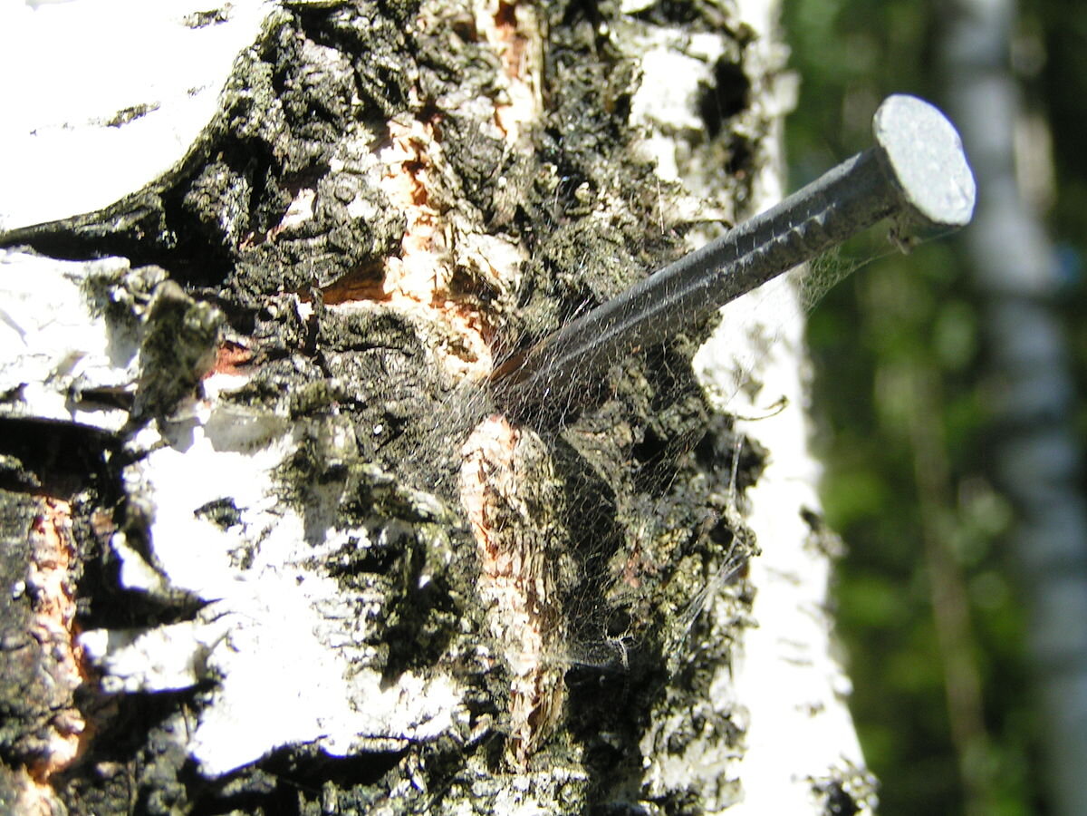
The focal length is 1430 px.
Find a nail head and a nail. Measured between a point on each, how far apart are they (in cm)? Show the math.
Nail head: at (925, 160), depth ≈ 10.6 cm
Nail: at (757, 251), depth ≈ 11.4 cm
Difference across the image ≈ 1.3 cm
Depth difference = 11.4 - 10.6 = 0.8 cm
Total distance = √(difference across the image² + depth difference²) = √(1.3² + 0.8²) = 1.5 cm
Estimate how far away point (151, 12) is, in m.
0.13
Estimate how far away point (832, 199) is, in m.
0.11
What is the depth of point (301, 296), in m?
0.13
